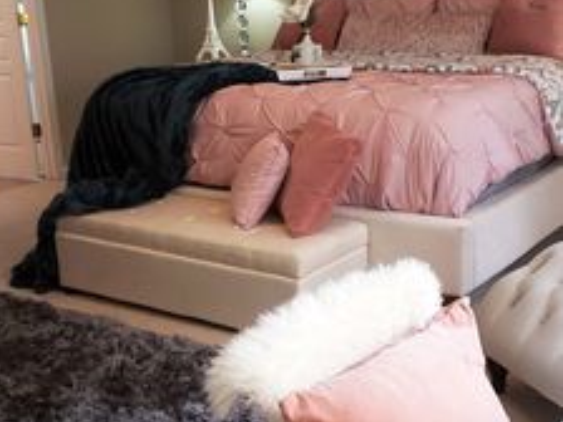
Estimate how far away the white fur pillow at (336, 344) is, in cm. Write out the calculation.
Endpoints: (207, 393), (434, 272)
Actual size ≈ 32.4 cm
Size in the image = √((434 − 207)² + (393 − 272)²) = 257 px
Focal length ≈ 920 px
Depth = focal length × actual size ÷ size in the image = 920 × 32.4 ÷ 257 = 116.0 cm
